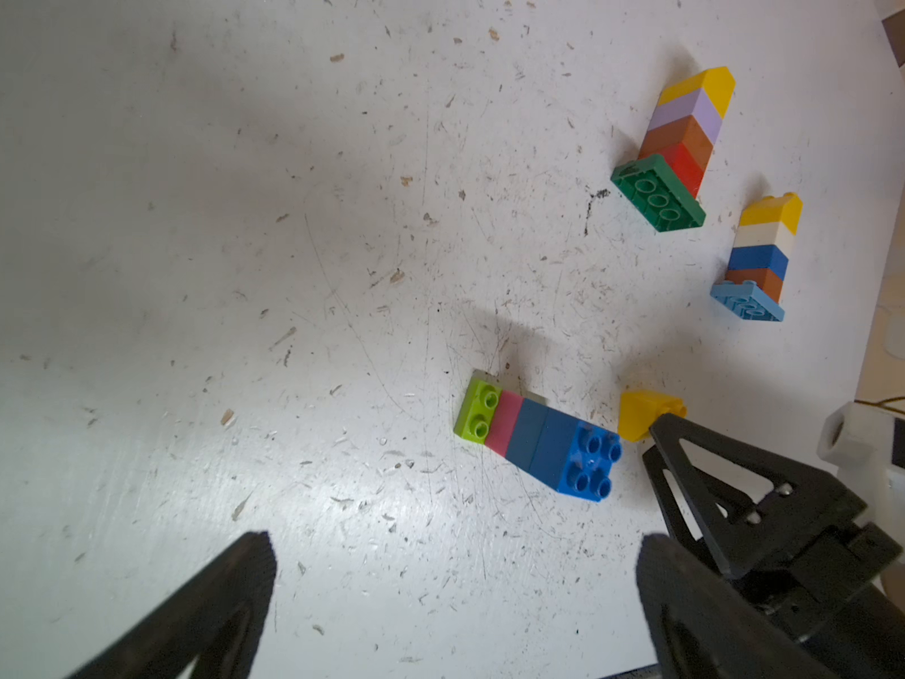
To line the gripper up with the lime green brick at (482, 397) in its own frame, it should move 14 mm right and 31 mm down.
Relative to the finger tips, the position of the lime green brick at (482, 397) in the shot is higher.
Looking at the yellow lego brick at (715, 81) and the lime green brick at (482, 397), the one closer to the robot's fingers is the lime green brick.
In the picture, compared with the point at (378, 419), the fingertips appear lower.
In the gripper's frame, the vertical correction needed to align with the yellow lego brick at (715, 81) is 119 mm up.
